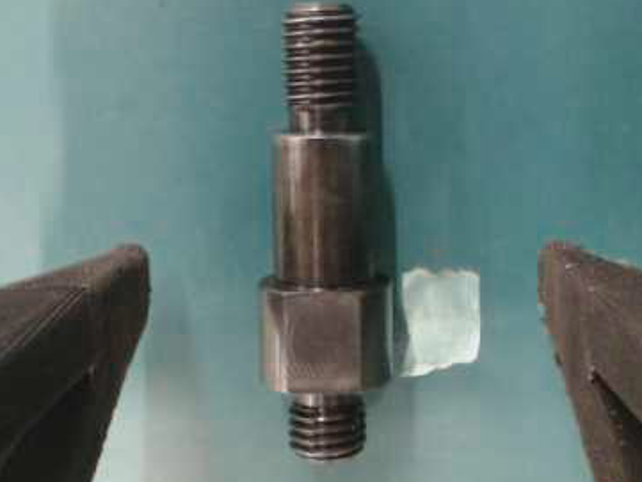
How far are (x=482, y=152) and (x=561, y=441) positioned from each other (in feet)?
0.156

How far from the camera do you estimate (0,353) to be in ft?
0.352

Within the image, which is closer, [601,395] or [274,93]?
[601,395]

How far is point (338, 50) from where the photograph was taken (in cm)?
16.2

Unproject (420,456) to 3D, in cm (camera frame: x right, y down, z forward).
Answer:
(1.6, 3.4, 18.1)

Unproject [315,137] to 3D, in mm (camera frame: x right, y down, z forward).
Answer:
(-1, -14, 160)

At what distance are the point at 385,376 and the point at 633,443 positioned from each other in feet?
0.156

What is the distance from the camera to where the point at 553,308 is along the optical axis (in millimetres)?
147

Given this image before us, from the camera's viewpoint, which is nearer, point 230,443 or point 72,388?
point 72,388

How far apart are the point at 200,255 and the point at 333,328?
0.087 ft

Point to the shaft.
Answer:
[322,257]

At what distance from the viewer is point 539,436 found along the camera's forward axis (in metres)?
0.180

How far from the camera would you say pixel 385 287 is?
0.167m

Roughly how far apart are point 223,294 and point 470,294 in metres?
0.038

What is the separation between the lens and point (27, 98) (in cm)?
17.3

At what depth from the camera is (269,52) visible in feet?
0.559

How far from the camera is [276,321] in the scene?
0.164 metres
